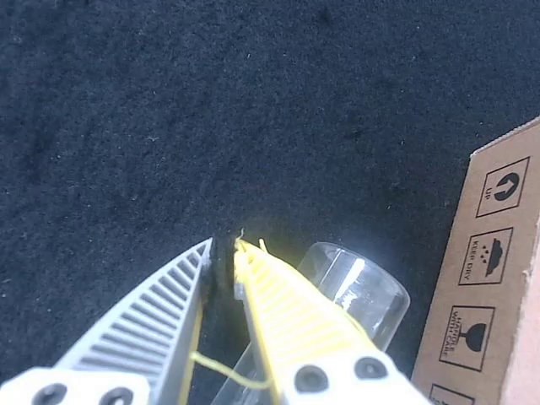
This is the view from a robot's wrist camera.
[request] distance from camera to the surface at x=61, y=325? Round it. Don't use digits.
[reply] Fifteen centimetres.
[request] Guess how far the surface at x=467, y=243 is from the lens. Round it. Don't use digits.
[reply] Sixteen centimetres.
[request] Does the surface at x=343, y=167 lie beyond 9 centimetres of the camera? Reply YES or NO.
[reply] YES.
